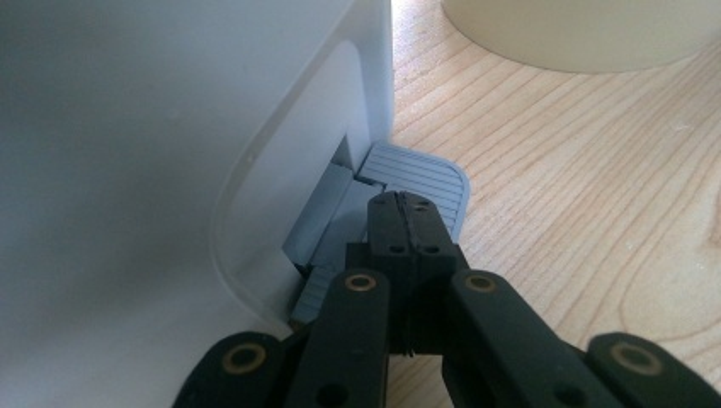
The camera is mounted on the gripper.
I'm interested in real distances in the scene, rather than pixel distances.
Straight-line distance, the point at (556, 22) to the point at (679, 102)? I'd say 2.2 inches.
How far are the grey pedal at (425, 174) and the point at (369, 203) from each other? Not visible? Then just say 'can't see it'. Roughly 1.6 inches in a straight line.
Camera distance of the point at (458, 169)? Approximately 5.3 inches.
